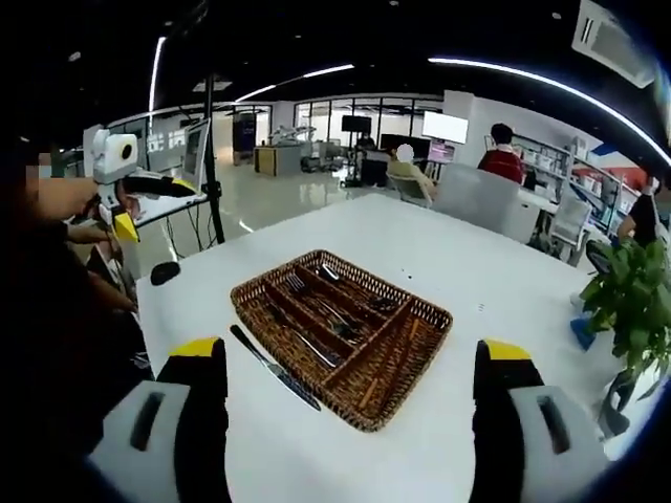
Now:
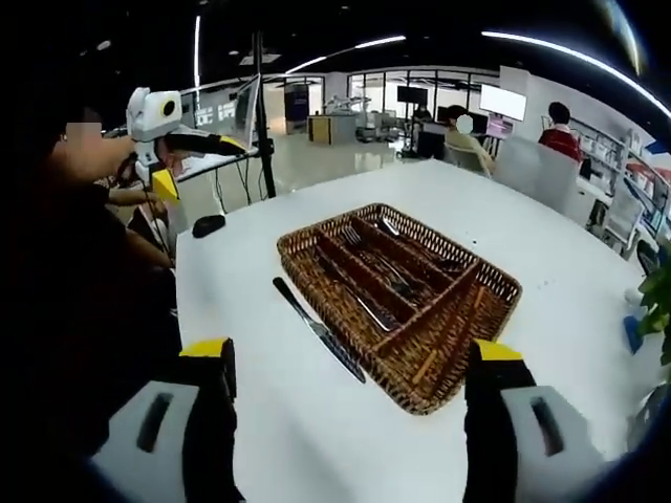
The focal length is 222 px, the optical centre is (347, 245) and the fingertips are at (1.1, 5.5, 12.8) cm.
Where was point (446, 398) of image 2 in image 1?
[388, 417]
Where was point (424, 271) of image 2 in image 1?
[362, 311]
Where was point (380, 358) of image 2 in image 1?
[328, 390]
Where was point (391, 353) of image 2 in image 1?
[338, 384]
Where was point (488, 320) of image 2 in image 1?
[423, 348]
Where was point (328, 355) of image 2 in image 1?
[287, 390]
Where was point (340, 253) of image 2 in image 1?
[285, 301]
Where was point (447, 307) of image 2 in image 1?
[384, 341]
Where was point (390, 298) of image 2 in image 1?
[333, 338]
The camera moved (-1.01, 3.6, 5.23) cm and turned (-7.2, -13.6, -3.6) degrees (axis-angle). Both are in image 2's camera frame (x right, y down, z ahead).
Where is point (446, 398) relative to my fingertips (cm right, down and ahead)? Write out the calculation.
Match in image 1: (388, 417)
Lens distortion: too large to triangulate
Estimated depth ≈ 16.4 cm
Right of the camera ≈ 9.7 cm
Down from the camera ≈ 15.1 cm
From the fingertips = (right, down, depth) - fingertips = (9.7, 15.1, 16.4) - (1.1, 5.5, 12.8) = (8.6, 9.6, 3.6) cm
Between the fingers? no
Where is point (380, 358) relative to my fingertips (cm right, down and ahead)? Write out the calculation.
Match in image 1: (328, 390)
Lens distortion: too large to triangulate
Estimated depth ≈ 20.3 cm
Right of the camera ≈ 3.3 cm
Down from the camera ≈ 11.5 cm
From the fingertips = (right, down, depth) - fingertips = (3.3, 11.5, 20.3) - (1.1, 5.5, 12.8) = (2.2, 6.0, 7.5) cm
Between the fingers? no
